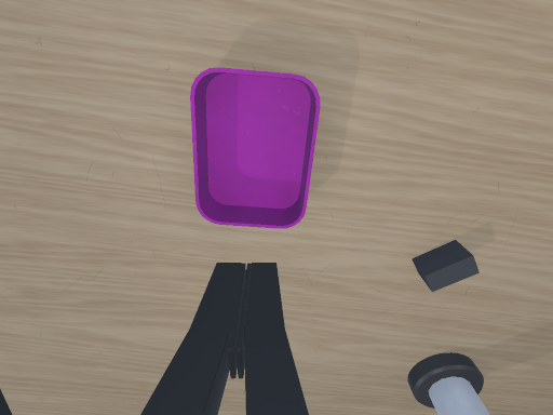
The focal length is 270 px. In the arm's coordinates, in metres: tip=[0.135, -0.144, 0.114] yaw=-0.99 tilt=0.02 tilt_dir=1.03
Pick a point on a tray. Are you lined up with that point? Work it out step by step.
Tray: at (253, 146)
Going straight down, the gripper lands at: (263, 162)
Error right in the picture ≈ -0.008 m
Error up in the picture ≈ 0.015 m
Picture right, in the arm's axes = (cos(yaw), sin(yaw)) = (cos(-0.99), sin(-0.99)) = (0.549, -0.836)
Picture up, in the arm's axes = (-sin(yaw), cos(yaw)) = (0.836, 0.549)
Move = error right · picture right + error up · picture up = -0.008 · (0.549, -0.836) + 0.015 · (0.836, 0.549) = (0.008, 0.015) m
Goal = tip + move = (0.135, -0.144) + (0.008, 0.015) = (0.143, -0.129) m
Distance to move = √(0.008² + 0.015²) = 0.017 m
Lined up (within 0.02 m)? 0.017 < 0.02, so yes
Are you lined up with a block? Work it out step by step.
Block: at (445, 265)
Going straight down, the gripper lands at: (263, 162)
Error right in the picture ≈ 0.175 m
Error up in the picture ≈ -0.094 m
Picture right, in the arm's axes = (cos(yaw), sin(yaw)) = (cos(-0.99), sin(-0.99)) = (0.549, -0.836)
Picture up, in the arm's axes = (-sin(yaw), cos(yaw)) = (0.836, 0.549)
Move = error right · picture right + error up · picture up = 0.175 · (0.549, -0.836) + (-0.094) · (0.836, 0.549) = (0.017, -0.198) m
Goal = tip + move = (0.135, -0.144) + (0.017, -0.198) = (0.152, -0.342) m
Distance to move = √(0.017² + (-0.198)²) = 0.199 m
Lined up (within 0.02 m)? 0.199 ≥ 0.02, so no
